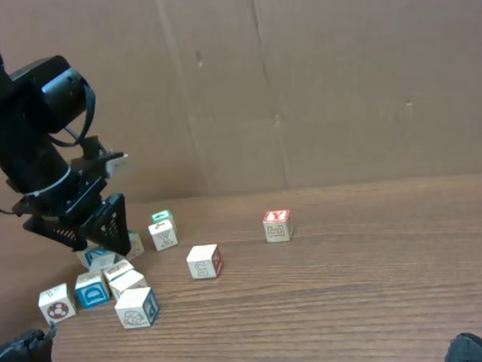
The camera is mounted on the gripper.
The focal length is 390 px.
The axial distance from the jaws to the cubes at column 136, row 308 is 24 centimetres.
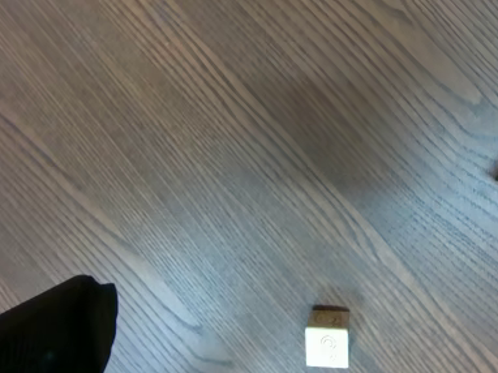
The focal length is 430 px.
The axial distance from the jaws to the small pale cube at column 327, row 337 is 14 centimetres.
